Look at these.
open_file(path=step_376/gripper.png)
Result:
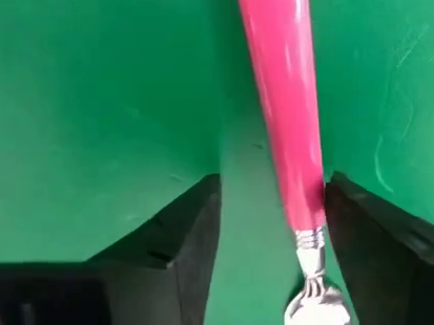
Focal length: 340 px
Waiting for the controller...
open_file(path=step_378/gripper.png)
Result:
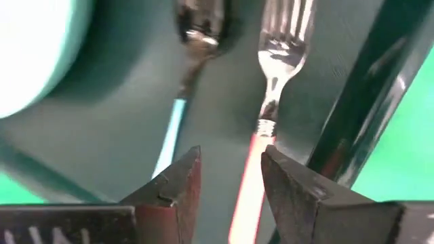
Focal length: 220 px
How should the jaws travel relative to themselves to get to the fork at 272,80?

23mm to the right; 32mm up; 36mm forward

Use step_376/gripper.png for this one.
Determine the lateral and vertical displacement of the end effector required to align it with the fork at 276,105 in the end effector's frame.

3mm to the left; 31mm up

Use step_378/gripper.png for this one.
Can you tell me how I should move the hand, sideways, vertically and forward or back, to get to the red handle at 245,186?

10mm to the right; 38mm down; 28mm forward

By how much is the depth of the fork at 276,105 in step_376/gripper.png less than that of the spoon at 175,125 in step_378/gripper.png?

76mm

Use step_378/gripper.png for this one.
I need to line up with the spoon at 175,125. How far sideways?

41mm to the left

